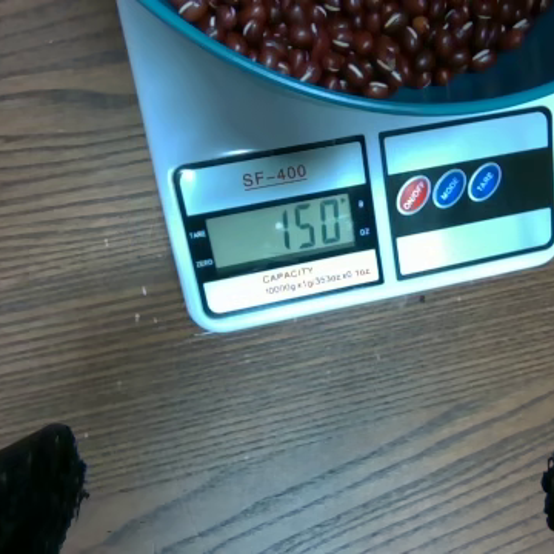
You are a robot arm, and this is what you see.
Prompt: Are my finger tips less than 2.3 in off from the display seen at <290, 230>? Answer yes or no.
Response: No

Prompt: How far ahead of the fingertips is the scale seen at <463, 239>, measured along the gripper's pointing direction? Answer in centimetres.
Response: 11.3

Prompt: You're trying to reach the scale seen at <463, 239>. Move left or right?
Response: right

